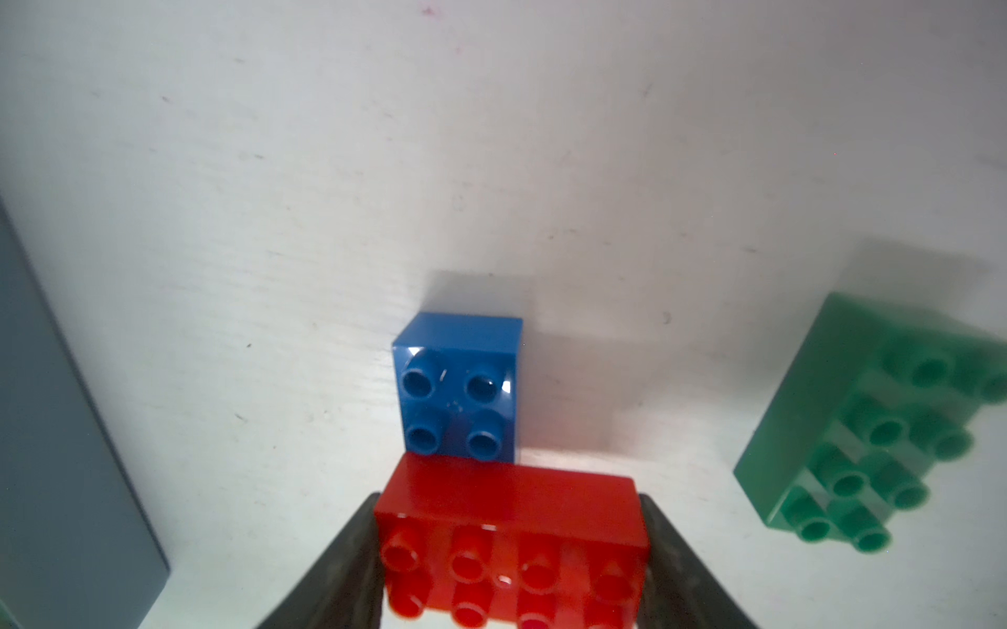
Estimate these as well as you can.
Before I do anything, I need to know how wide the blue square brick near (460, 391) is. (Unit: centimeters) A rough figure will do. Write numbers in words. three centimetres
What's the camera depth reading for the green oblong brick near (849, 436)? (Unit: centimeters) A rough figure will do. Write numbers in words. nine centimetres
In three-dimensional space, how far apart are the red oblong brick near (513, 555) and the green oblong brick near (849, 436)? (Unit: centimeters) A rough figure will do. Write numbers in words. nine centimetres
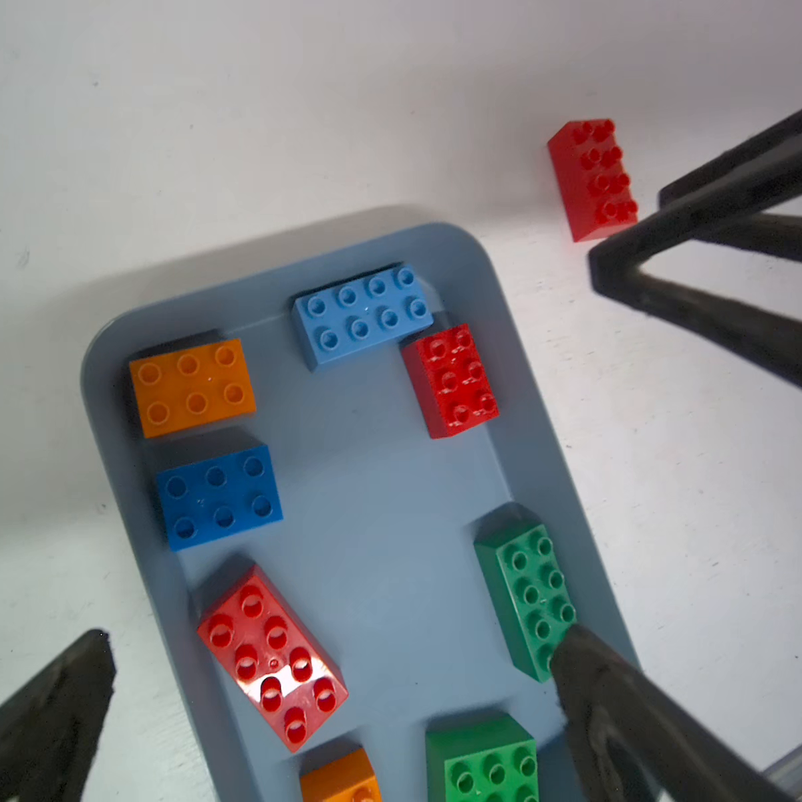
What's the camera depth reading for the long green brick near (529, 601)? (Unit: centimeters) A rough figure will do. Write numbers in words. twenty-two centimetres
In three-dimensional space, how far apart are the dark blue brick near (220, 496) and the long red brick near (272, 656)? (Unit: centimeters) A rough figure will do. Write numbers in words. seven centimetres
